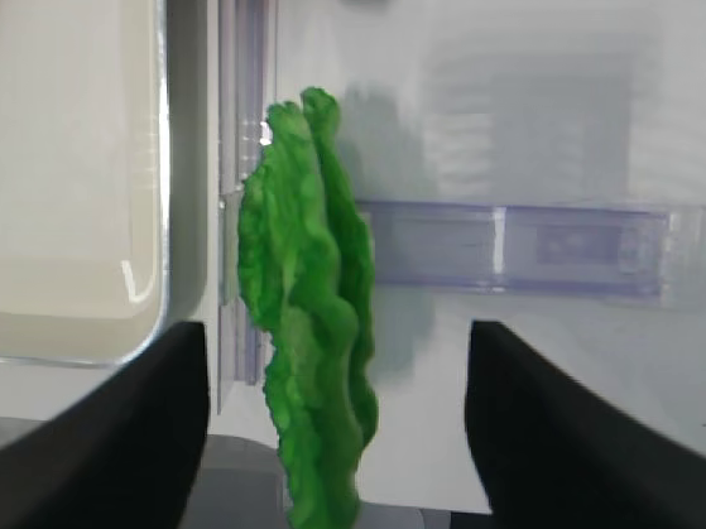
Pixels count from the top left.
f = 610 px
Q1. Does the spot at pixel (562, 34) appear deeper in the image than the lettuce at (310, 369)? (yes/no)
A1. Yes.

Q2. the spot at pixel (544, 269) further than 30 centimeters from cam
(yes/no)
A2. No.

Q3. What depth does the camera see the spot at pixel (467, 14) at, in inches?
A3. 8.8 inches.

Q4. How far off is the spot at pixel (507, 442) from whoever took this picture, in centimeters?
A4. 10.1 centimeters.

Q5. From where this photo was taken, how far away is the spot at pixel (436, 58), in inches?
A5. 8.9 inches.

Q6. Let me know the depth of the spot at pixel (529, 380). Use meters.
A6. 0.095 meters.

